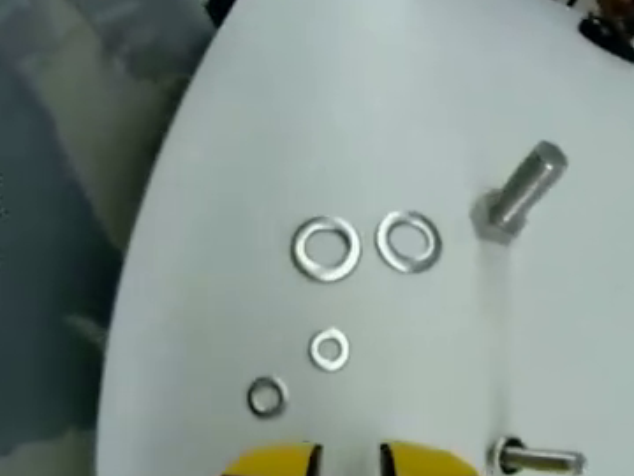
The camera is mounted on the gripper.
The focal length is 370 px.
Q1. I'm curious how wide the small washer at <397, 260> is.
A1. Around 3.6 cm.

